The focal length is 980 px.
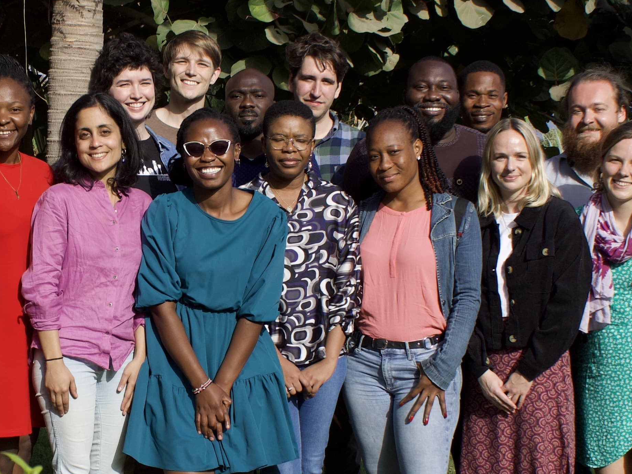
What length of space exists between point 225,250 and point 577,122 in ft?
6.14

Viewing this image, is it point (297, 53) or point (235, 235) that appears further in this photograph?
point (297, 53)

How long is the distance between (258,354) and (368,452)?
26.9 inches

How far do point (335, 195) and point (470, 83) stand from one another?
1.47 m

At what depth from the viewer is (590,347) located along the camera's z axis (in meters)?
4.18

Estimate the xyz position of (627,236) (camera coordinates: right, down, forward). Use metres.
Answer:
(1.29, 0.00, 4.12)

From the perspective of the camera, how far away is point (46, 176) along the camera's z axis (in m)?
4.09

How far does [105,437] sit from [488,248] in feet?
5.77

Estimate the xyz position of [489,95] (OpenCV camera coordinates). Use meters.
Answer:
(0.91, -0.74, 5.17)

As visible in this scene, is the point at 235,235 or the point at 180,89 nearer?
the point at 235,235

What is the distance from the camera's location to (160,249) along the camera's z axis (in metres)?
3.76

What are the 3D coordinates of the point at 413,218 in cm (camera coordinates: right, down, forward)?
(41, -8, 412)

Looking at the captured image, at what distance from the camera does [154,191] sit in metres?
4.23

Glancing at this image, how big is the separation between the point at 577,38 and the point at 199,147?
292 cm

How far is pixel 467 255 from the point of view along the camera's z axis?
13.3 feet

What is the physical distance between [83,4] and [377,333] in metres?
2.21

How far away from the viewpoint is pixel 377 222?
4170 millimetres

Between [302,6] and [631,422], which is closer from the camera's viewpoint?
[631,422]

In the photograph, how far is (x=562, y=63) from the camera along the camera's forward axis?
5.75 meters

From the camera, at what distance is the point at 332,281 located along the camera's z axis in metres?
4.02

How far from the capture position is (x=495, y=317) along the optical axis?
4.13 meters
